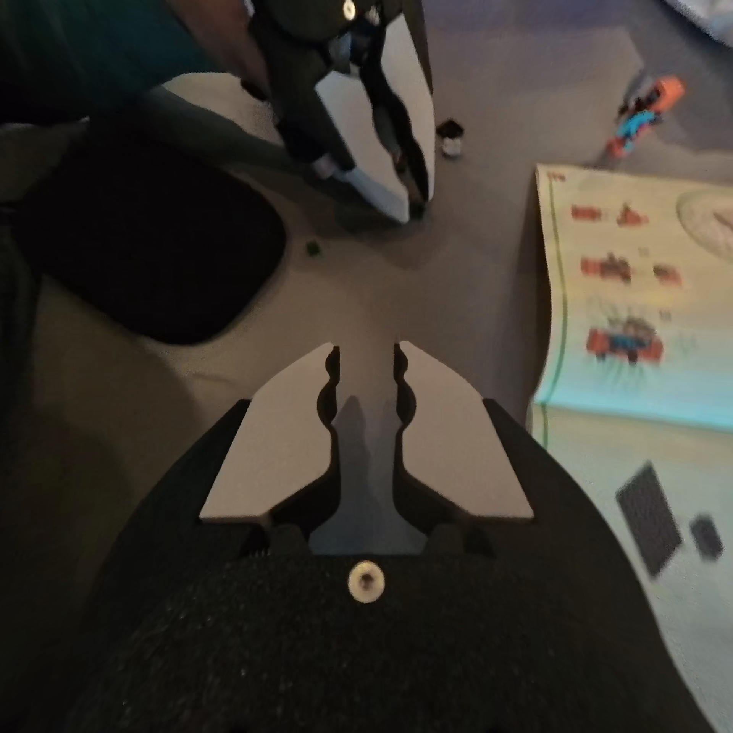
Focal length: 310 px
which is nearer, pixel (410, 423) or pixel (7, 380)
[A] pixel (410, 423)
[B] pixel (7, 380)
[A]

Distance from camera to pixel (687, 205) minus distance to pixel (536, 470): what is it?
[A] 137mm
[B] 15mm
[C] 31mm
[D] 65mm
[A]

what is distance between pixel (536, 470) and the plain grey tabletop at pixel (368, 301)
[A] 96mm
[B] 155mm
[B]

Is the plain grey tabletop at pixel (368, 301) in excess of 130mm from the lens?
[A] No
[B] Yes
[B]

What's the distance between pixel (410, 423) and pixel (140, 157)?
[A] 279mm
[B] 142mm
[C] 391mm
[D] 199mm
[A]

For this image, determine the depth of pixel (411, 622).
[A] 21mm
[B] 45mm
[B]

